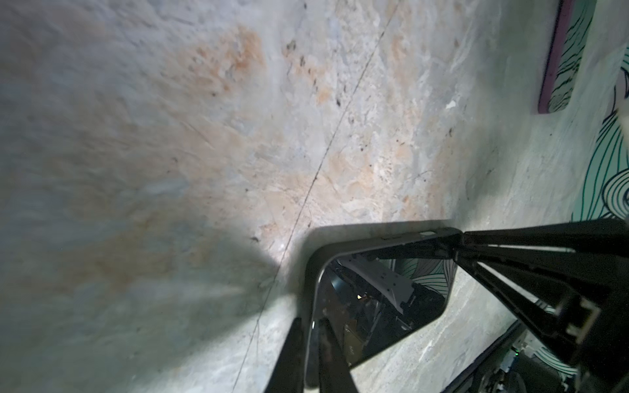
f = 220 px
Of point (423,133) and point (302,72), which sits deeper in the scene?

point (423,133)

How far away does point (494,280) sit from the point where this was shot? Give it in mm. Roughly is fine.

154 mm

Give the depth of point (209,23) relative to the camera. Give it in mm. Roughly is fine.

68 mm

